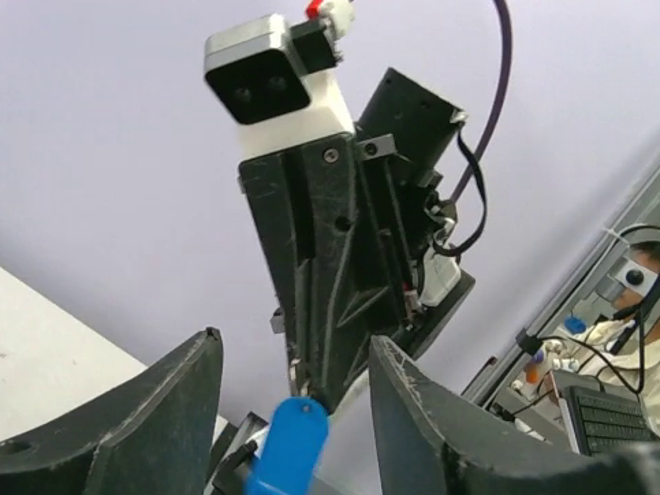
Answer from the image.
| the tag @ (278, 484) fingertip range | 7.4 centimeters |
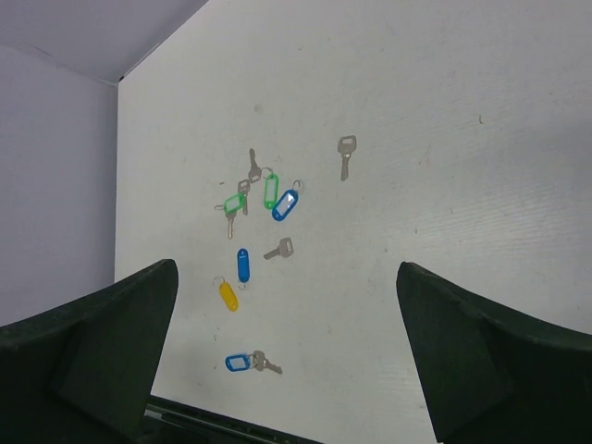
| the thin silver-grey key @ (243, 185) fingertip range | 40.6 centimeters |
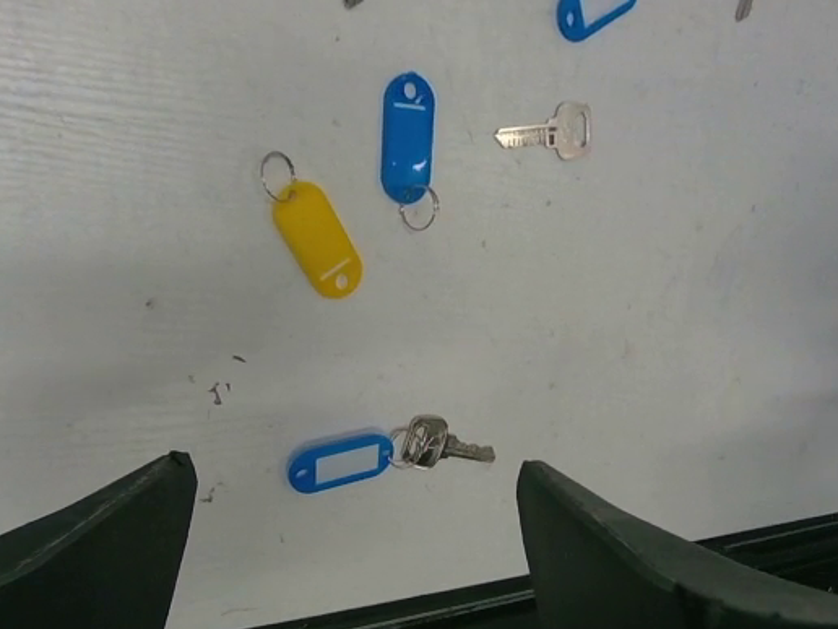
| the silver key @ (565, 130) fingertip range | 21.4 centimeters |
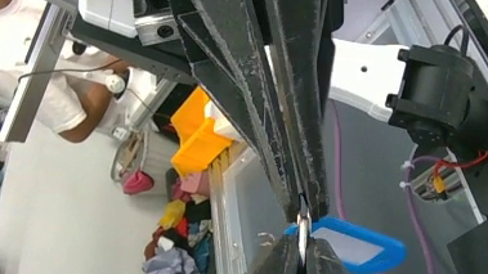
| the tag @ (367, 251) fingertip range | 3.0 centimeters |
